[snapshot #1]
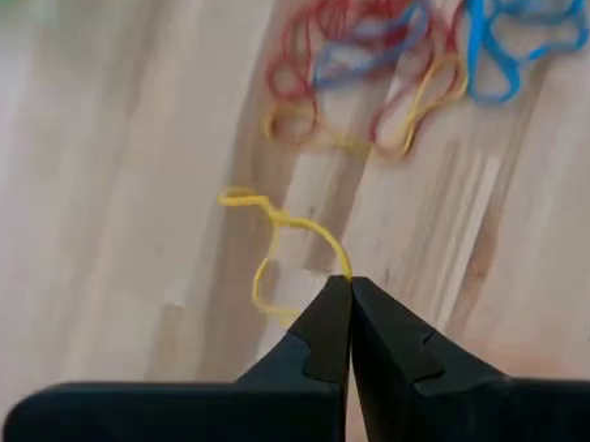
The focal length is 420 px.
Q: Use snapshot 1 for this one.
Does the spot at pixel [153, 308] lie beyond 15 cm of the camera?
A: Yes.
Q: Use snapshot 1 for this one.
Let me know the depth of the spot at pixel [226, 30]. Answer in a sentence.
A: The camera is 27.0 cm from the spot at pixel [226, 30].
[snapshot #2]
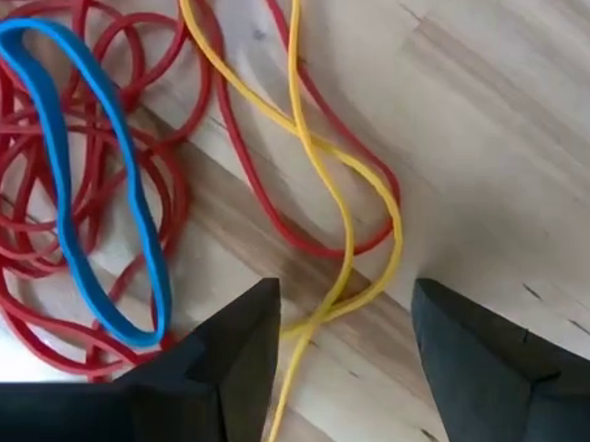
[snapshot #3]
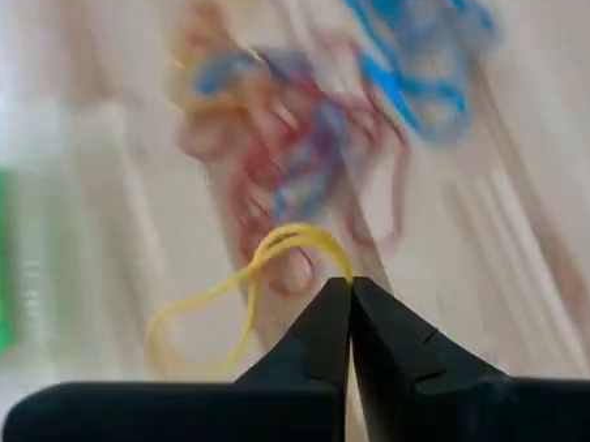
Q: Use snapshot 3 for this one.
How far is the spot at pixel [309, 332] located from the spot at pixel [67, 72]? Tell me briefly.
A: Roughly 31.2 cm.
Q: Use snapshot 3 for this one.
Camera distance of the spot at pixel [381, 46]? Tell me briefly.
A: About 26.9 cm.
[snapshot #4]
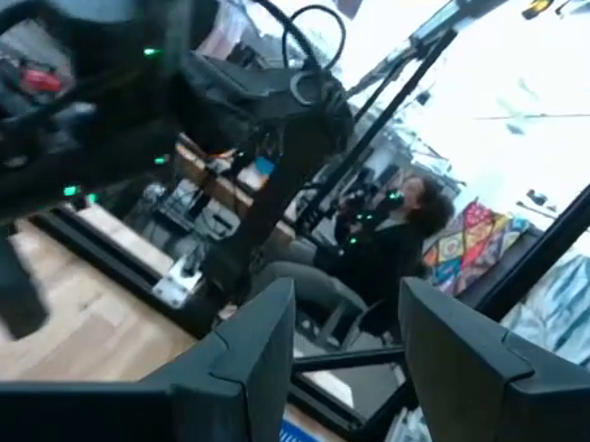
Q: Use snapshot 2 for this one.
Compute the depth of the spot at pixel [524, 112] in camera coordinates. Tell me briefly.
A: 9.1 cm or so.
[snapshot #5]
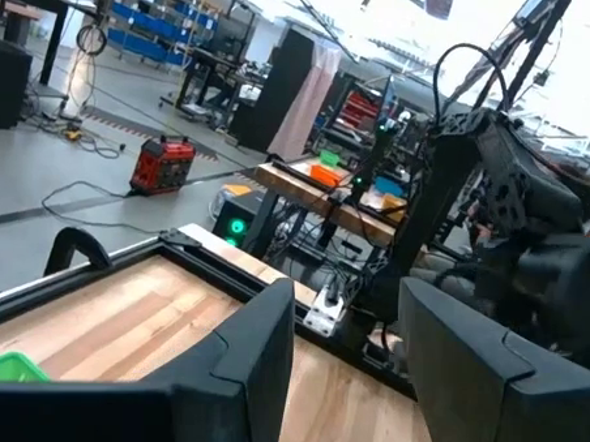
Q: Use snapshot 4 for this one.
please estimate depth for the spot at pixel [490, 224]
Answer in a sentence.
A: I'd say 393.8 cm.
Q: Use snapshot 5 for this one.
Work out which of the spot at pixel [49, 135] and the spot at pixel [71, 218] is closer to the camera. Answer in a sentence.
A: The spot at pixel [71, 218] is closer to the camera.
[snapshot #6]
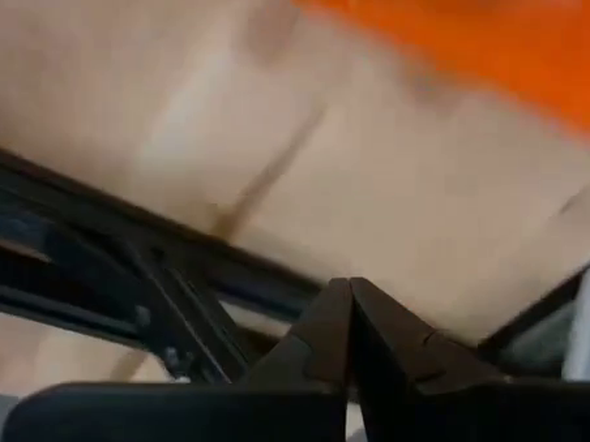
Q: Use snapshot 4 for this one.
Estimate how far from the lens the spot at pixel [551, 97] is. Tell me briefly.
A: 397.0 cm or so.
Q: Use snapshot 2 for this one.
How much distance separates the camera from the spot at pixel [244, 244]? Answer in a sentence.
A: It's about 10.6 cm away.
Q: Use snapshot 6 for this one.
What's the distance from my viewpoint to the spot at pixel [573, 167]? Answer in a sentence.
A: That's 19.4 cm.
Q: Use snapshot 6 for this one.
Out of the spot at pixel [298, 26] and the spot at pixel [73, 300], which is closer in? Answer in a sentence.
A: It's the spot at pixel [298, 26].
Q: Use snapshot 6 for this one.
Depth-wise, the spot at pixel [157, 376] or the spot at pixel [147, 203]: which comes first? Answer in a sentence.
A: I'd say the spot at pixel [147, 203].
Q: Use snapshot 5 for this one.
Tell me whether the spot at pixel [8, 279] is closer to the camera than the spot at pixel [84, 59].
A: Yes.
